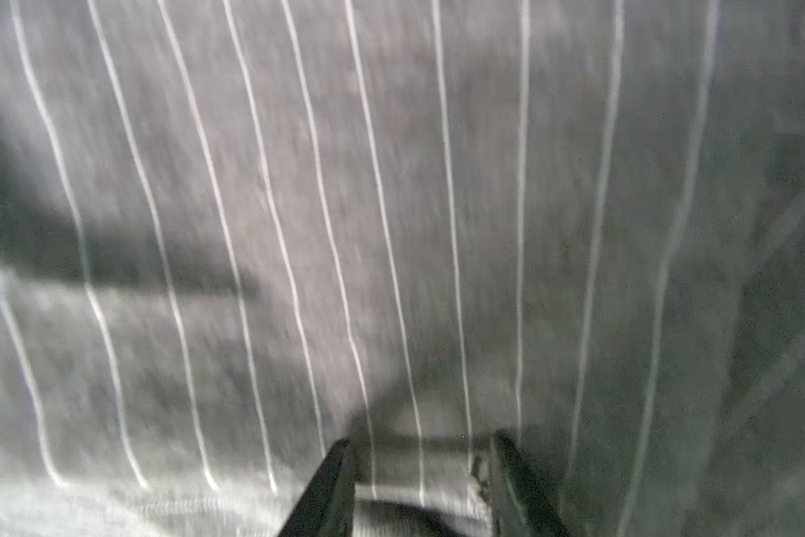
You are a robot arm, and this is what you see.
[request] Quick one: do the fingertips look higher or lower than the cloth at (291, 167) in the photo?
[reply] lower
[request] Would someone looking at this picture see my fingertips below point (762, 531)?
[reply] nope
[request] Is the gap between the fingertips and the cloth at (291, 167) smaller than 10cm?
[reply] yep
